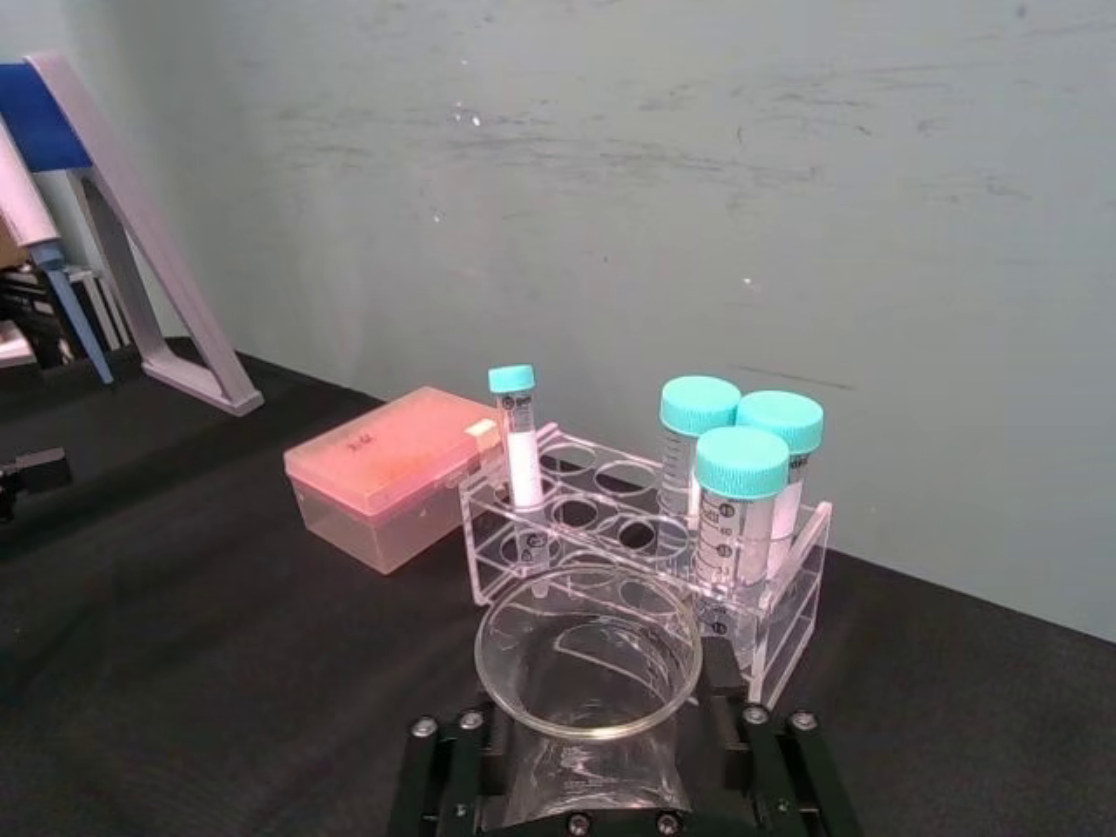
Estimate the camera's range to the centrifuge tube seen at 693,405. 28.7 cm
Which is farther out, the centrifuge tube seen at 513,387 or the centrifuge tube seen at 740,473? The centrifuge tube seen at 513,387
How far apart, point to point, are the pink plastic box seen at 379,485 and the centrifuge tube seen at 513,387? 10.3 cm
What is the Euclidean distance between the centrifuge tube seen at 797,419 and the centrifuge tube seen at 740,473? 4.4 cm
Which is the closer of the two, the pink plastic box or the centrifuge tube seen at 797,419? The centrifuge tube
